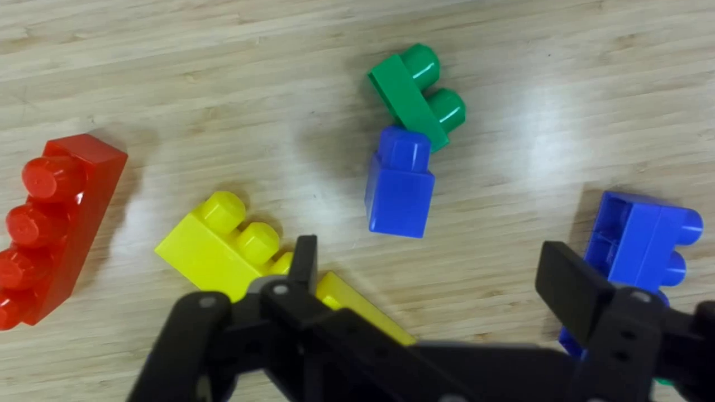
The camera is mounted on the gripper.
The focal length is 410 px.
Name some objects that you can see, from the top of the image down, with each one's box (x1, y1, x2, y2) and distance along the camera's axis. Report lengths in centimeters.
1. green toy block: [368, 44, 466, 152]; 23.3 cm
2. blue toy block: [365, 127, 435, 238]; 22.6 cm
3. red toy block: [0, 134, 127, 330]; 23.6 cm
4. yellow toy block: [155, 192, 293, 302]; 26.9 cm
5. blue toy block: [559, 192, 703, 357]; 26.4 cm

